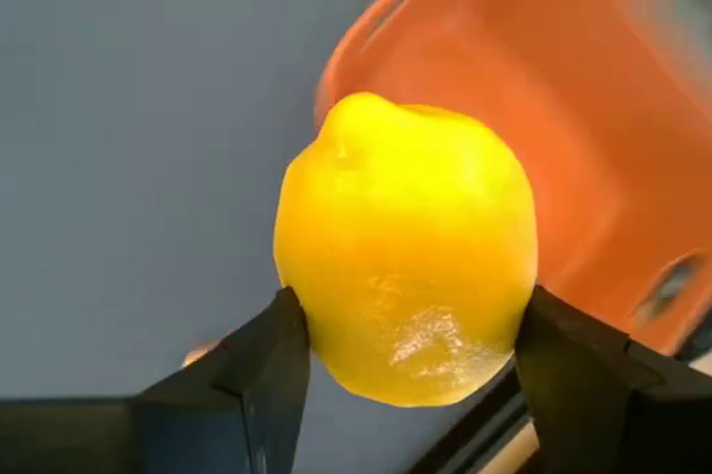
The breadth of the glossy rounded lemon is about 5.9 centimetres.
